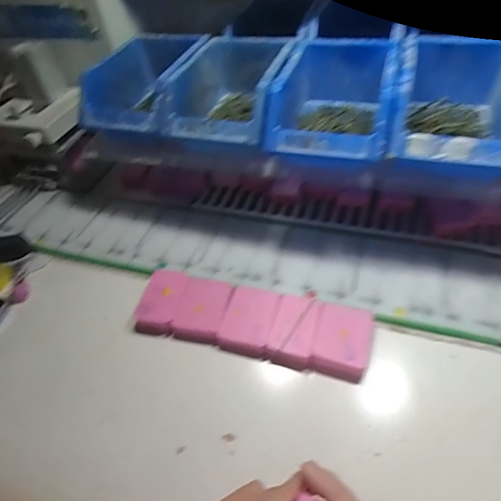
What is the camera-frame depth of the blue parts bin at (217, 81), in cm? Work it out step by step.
Edges: (162, 132), (296, 39)
Real size parallel to the image plane ≈ 20.6 cm
Apparent size = sqrt((296 - 162)^2 + (132 - 39)^2) = 163 px
Focal length ≈ 380 px
Depth = focal length * real size / apparent size = 380 * 20.6 / 163 = 48.0 cm
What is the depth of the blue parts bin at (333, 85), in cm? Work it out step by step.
Edges: (268, 99), (391, 99)
Real size parallel to the image plane ≈ 14.3 cm
Apparent size = 391 - 268 = 123 px
Depth = focal length * real size / apparent size = 380 * 14.3 / 123 = 44.2 cm
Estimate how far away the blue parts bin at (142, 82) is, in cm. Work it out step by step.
Edges: (80, 124), (208, 35)
Real size parallel to the image plane ≈ 21.3 cm
Apparent size = sqrt((208 - 80)^2 + (124 - 35)^2) = 156 px
Depth = focal length * real size / apparent size = 380 * 21.3 / 156 = 51.9 cm
